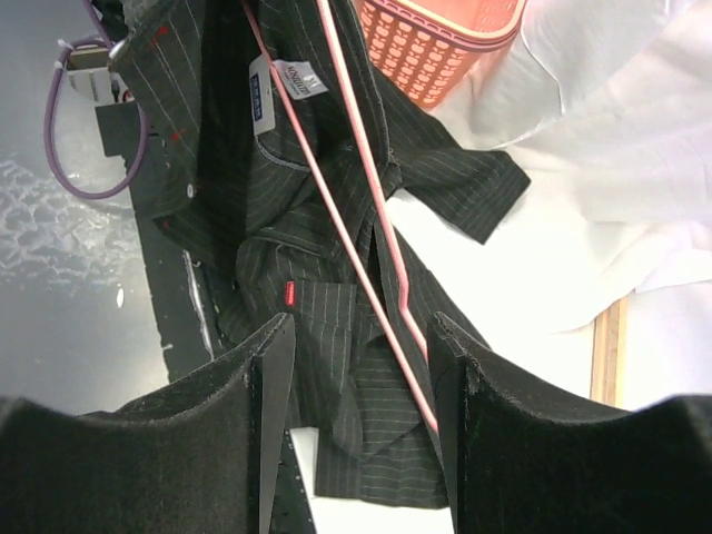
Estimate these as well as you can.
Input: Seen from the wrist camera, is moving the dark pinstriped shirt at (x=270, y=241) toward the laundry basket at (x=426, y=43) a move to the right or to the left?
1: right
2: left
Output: 1
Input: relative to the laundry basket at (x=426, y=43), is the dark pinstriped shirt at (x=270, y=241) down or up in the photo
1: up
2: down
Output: 2
